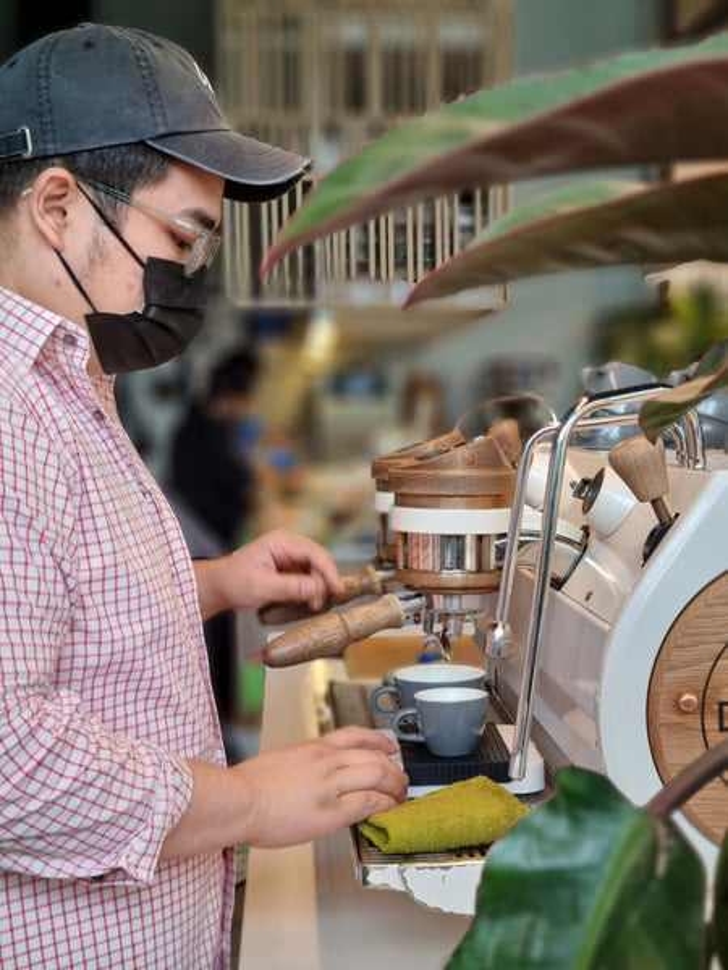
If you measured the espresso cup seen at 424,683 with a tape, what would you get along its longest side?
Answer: In the real world, the longest dimension of the espresso cup seen at 424,683 is about 0.4 ft.
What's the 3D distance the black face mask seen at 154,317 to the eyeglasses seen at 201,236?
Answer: The distance from the black face mask seen at 154,317 to the eyeglasses seen at 201,236 is 0.3 ft.
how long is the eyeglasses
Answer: The overall length of the eyeglasses works out to 0.5 ft.
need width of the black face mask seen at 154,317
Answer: From the image, the width of the black face mask seen at 154,317 is estimated at 0.5 ft.
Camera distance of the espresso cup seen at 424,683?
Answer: The depth of the espresso cup seen at 424,683 is 5.6 ft.
